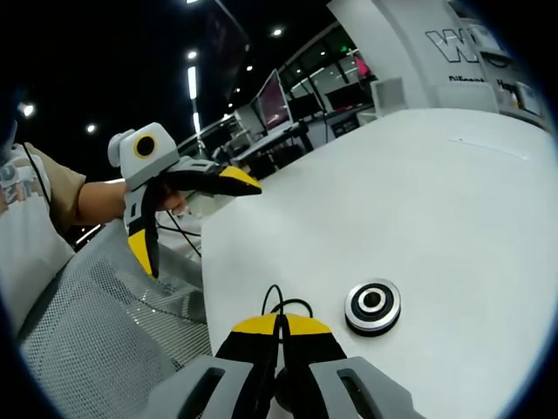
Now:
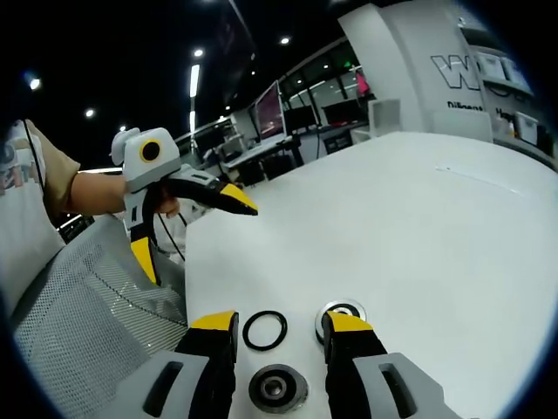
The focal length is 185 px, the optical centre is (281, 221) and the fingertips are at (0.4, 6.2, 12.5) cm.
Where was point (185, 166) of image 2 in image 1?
[184, 158]
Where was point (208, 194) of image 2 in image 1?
[209, 180]
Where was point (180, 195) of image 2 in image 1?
[183, 187]
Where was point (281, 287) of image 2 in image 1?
[299, 275]
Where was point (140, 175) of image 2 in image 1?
[138, 172]
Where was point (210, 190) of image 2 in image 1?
[209, 175]
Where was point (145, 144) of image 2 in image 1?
[138, 140]
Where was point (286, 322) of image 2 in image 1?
[311, 310]
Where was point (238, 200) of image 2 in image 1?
[238, 179]
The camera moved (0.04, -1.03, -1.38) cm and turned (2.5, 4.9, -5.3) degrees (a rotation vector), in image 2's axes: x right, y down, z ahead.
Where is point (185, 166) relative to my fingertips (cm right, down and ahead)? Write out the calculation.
Same point in image 1: (184, 158)
Lens distortion: too large to triangulate
Depth by eye ≈ 22.2 cm
Right of the camera ≈ -13.3 cm
Down from the camera ≈ -7.6 cm
Offset = (right, down, depth) - fingertips = (-13.3, -7.6, 22.2) - (0.4, 6.2, 12.5) = (-13.7, -13.8, 9.7) cm
Between the fingers? no
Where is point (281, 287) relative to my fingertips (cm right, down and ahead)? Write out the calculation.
Same point in image 1: (299, 275)
Lens distortion: small
Corrected for the turn = (299, 275) rotated by (-2.5, -4.9, 5.3) degrees = (278, 284)
Disparity in x = 278 - 281 = -3 px, too small to triangulate
Depth by eye ≈ 20.2 cm
Right of the camera ≈ 0.0 cm
Down from the camera ≈ 7.6 cm
Offset = (right, down, depth) - fingertips = (0.0, 7.6, 20.2) - (0.4, 6.2, 12.5) = (-0.4, 1.4, 7.7) cm
Between the fingers? no
